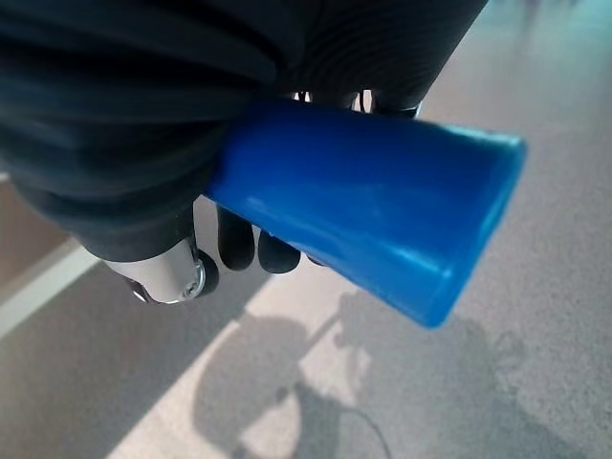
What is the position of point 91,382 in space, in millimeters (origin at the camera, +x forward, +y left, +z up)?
(418, 276, -190)

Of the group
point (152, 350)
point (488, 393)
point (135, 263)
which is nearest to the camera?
point (135, 263)

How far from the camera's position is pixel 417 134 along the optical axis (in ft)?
0.22

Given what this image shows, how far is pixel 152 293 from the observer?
105mm

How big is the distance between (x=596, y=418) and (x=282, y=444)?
356 millimetres

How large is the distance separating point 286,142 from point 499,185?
0.165ft

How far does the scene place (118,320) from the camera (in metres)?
0.47

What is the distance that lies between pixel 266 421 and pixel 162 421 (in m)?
0.13

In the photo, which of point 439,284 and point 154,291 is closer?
point 439,284

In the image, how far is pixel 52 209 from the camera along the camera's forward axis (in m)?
0.07

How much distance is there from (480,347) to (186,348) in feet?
1.30

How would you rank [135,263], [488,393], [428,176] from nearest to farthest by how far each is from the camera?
[428,176]
[135,263]
[488,393]

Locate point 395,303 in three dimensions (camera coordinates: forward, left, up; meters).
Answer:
(0.080, -0.028, -0.016)

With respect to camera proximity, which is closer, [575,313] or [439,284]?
[439,284]

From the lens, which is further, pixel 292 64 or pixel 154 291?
pixel 154 291

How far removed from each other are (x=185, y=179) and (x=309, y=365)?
14.46 inches

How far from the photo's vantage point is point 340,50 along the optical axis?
0.247ft

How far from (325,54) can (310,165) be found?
0.097 feet

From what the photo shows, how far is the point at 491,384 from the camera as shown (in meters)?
0.36

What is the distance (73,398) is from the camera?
1.342 ft

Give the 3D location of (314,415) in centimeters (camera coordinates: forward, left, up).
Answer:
(35.9, -2.8, -20.3)

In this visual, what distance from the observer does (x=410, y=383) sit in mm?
373

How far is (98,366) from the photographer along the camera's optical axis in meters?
0.43
